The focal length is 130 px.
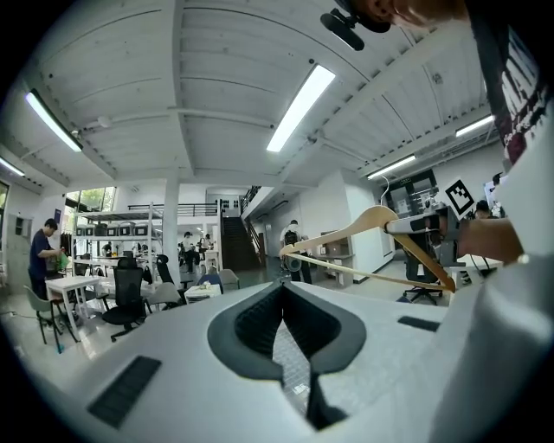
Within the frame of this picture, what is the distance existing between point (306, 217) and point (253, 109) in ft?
10.87

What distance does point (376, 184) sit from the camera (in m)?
3.72

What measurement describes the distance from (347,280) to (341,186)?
7.200 ft

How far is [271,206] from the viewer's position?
528.4 centimetres

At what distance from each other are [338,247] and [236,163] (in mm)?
3004

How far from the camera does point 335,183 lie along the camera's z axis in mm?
3075

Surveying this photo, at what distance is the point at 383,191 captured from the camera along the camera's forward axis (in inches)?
153.44

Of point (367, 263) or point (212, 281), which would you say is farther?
point (367, 263)

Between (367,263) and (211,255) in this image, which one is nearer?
(367,263)

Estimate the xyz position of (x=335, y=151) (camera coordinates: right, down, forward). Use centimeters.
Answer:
(115.7, -137.2, 235.6)

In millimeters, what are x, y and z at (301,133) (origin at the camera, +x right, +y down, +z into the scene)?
(371, -1365, 1845)

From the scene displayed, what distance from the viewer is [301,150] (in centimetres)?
225.1

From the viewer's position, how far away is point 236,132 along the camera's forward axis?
1.70 meters

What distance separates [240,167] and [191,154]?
40.13 inches

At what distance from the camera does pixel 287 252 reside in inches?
13.18

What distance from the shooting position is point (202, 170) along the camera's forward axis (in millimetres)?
2452

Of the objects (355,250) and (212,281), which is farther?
(355,250)

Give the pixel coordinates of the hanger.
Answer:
(374, 218)
